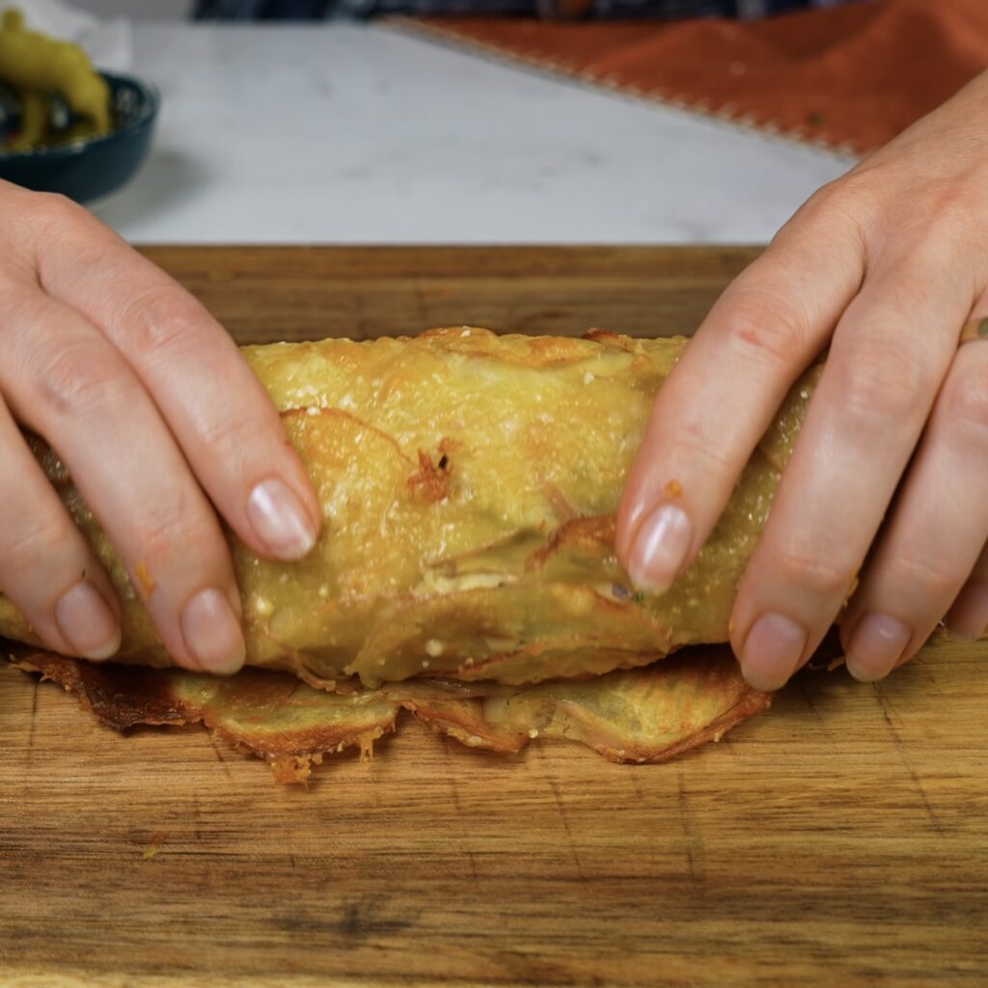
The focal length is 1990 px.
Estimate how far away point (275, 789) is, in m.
0.35
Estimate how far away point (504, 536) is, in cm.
34.6
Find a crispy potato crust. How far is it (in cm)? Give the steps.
Pixel: (444, 705)
Endpoints: (16, 664), (764, 705)
Size in the image = √((764 − 16)² + (705 − 664)²) = 749 px
Physical size ≈ 13.5 cm
Depth = focal length × physical size / size in the image = 1990 × 13.5 / 749 = 35.9 cm
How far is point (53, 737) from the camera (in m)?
0.35
